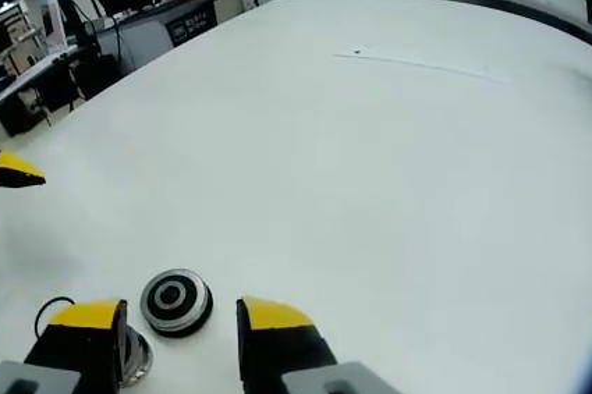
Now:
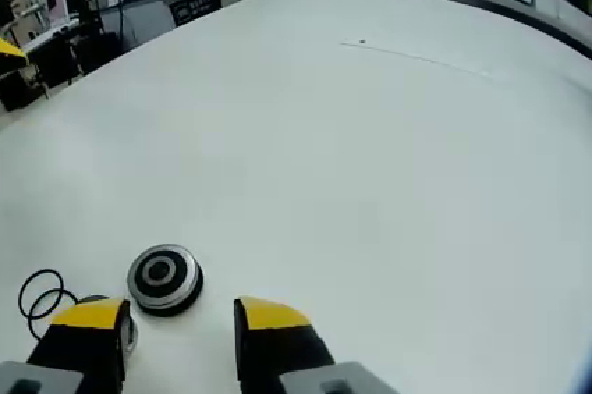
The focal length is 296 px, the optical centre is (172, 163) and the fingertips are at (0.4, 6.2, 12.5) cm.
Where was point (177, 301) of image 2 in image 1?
[188, 323]
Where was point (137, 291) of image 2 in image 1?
[149, 315]
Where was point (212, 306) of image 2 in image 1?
[221, 326]
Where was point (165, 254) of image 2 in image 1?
[175, 278]
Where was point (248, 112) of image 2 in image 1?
[250, 130]
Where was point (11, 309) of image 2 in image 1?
[27, 336]
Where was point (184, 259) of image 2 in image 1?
[193, 283]
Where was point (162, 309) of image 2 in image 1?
[174, 331]
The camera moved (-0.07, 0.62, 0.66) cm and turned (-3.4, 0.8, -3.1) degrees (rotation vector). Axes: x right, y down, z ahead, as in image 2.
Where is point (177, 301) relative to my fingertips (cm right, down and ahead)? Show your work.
Same point in image 1: (188, 323)
Lens distortion: too large to triangulate
Depth ≈ 14.7 cm
Right of the camera ≈ 0.3 cm
Down from the camera ≈ 7.4 cm
From the fingertips = (right, down, depth) - fingertips = (0.3, 7.4, 14.7) - (0.4, 6.2, 12.5) = (-0.1, 1.2, 2.2) cm
Is that point where the fingertips would close? no
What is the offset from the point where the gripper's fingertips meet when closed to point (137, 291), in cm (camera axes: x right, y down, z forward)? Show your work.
Same point in image 1: (149, 315)
Lens distortion: too large to triangulate
Depth ≈ 15.5 cm
Right of the camera ≈ -2.0 cm
Down from the camera ≈ 7.2 cm
From the fingertips = (right, down, depth) - fingertips = (-2.0, 7.2, 15.5) - (0.4, 6.2, 12.5) = (-2.4, 1.0, 3.0) cm
Is that point where the fingertips would close? no
